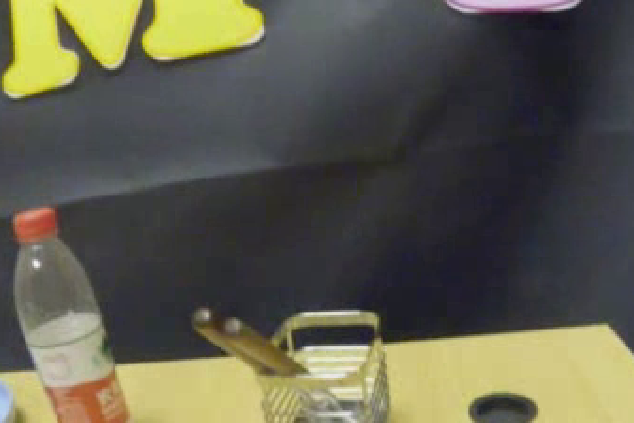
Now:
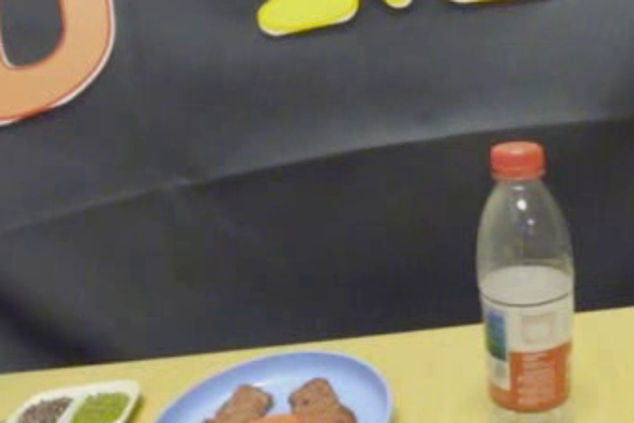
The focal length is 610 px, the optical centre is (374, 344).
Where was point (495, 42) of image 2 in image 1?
[194, 95]
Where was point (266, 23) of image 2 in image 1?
[8, 87]
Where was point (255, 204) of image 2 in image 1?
out of view
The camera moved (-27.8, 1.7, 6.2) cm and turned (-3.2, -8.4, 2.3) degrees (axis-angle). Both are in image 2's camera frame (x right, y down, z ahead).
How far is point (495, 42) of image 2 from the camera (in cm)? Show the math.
In image 1: (194, 95)
Lens distortion: too large to triangulate
Depth by eye ≈ 58.7 cm
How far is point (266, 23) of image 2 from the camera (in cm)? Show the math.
In image 1: (8, 87)
Lens distortion: too large to triangulate
Depth by eye ≈ 59.8 cm
